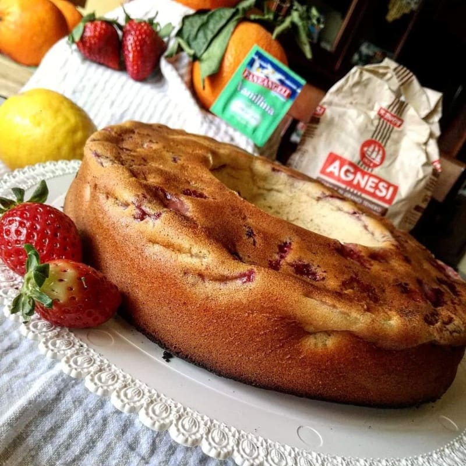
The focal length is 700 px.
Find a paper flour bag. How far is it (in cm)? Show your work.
Position in the image: (376, 141)
Edge pixels: (358, 67), (400, 228)
Span in pixels = sqrt((400 - 358)**2 + (228 - 67)**2) = 166 px
Actual span ~ 13.6 cm
Distance = focal length * actual span / span in pixels = 700 * 13.6 / 166 = 57.3 cm
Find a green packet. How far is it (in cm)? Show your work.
Position in the image: (258, 95)
Edge pixels: (238, 129), (279, 62)
Span in pixels = sqrt((279 - 238)**2 + (129 - 62)**2) = 79 px
Actual span ~ 6.0 cm
Distance = focal length * actual span / span in pixels = 700 * 6.0 / 79 = 53.2 cm
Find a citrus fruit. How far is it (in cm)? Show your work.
Position in the image: (234, 59)
Edge pixels: (196, 94), (268, 31)
Span in pixels = sqrt((268 - 196)**2 + (94 - 31)**2) = 96 px
Actual span ~ 7.4 cm
Distance = focal length * actual span / span in pixels = 700 * 7.4 / 96 = 54.0 cm
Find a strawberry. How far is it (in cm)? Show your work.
Position in the image: (66, 293)
Edge pixels: (24, 283), (119, 304)
Span in pixels = sqrt((119 - 24)**2 + (304 - 283)**2) = 97 px
Actual span ~ 4.5 cm
Distance = focal length * actual span / span in pixels = 700 * 4.5 / 97 = 32.5 cm
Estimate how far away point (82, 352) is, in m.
0.321
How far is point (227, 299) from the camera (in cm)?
33.7
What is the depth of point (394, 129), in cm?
57.4
